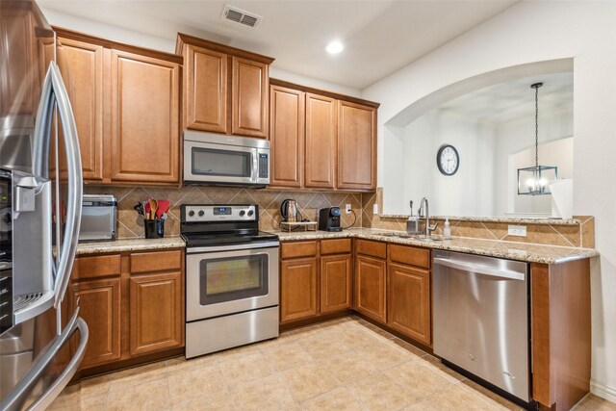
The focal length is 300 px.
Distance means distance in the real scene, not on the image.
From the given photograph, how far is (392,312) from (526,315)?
1089mm

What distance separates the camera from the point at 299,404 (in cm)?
177

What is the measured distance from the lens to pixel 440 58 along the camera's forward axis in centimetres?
285

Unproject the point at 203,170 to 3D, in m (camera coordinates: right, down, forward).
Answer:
(-0.89, -0.29, 2.51)

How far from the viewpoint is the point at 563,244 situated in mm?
2025

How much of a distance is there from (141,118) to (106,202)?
71 cm

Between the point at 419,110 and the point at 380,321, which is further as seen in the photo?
the point at 419,110

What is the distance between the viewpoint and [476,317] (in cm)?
192

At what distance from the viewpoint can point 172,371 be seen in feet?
6.92

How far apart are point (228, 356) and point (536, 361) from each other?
2023 millimetres

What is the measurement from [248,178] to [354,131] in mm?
1461

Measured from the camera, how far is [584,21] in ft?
6.30

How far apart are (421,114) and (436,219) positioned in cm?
135

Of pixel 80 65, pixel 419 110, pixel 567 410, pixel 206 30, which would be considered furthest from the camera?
pixel 419 110

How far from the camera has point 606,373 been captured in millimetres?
1832

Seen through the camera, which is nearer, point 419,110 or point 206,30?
point 206,30

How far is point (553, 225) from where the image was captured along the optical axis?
6.80 feet

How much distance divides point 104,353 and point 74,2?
8.44ft

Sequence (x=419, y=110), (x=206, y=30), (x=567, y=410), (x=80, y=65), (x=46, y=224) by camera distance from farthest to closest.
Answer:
(x=419, y=110) → (x=206, y=30) → (x=80, y=65) → (x=567, y=410) → (x=46, y=224)

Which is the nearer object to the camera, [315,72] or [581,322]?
[581,322]

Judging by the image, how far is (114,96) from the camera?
2.26 m

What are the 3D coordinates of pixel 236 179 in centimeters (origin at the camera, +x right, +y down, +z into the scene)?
(-64, -23, 265)

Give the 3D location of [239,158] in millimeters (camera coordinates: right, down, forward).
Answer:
(-619, -424, 2666)
